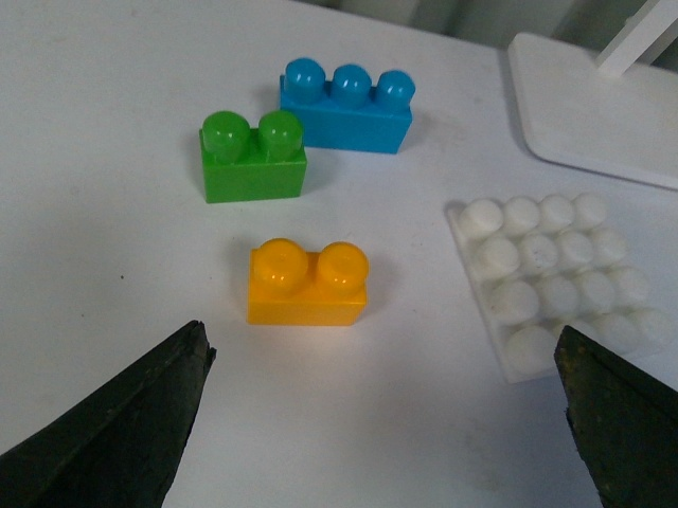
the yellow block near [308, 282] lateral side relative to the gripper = left
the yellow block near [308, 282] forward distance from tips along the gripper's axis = 10.9 cm
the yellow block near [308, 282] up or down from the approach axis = down
